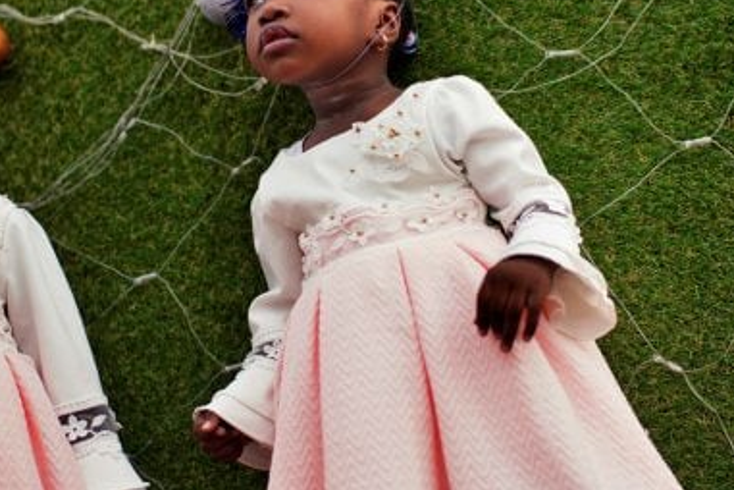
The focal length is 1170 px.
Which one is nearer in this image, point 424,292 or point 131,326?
point 424,292

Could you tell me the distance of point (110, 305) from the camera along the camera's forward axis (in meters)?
1.62

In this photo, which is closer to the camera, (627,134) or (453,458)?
(453,458)

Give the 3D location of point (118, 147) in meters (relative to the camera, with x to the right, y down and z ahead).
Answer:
(-0.35, -0.14, 1.64)

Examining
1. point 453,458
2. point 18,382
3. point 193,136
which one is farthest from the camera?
point 193,136

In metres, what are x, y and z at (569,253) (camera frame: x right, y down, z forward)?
(0.19, 0.01, 1.12)

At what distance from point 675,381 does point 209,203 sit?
64 cm

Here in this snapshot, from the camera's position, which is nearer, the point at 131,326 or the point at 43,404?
the point at 43,404

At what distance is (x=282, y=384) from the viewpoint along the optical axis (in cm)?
123

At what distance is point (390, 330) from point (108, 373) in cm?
59

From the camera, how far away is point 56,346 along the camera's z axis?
1.35 m

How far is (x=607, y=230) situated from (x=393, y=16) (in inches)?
13.9

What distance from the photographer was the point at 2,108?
172 centimetres

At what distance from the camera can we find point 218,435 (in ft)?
4.18

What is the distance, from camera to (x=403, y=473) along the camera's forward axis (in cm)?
109

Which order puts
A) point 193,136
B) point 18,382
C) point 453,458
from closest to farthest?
point 453,458 → point 18,382 → point 193,136

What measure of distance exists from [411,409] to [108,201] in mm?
688

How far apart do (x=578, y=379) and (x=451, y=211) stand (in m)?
0.22

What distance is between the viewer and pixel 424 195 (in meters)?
1.24

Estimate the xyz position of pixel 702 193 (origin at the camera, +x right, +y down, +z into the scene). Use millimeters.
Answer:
(383, -59, 1341)

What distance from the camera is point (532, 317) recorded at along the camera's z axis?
3.59 feet

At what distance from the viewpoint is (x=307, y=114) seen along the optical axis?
4.93 ft

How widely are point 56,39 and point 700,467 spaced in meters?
1.07
